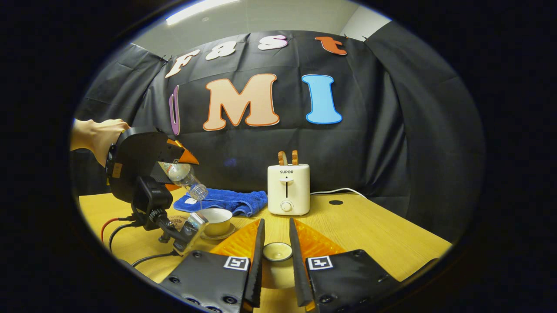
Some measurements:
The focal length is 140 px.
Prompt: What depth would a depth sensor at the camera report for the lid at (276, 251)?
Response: 3.8 inches.

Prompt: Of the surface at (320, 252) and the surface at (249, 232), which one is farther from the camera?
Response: The surface at (249, 232).

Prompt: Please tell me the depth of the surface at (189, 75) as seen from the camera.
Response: 24.4 inches.

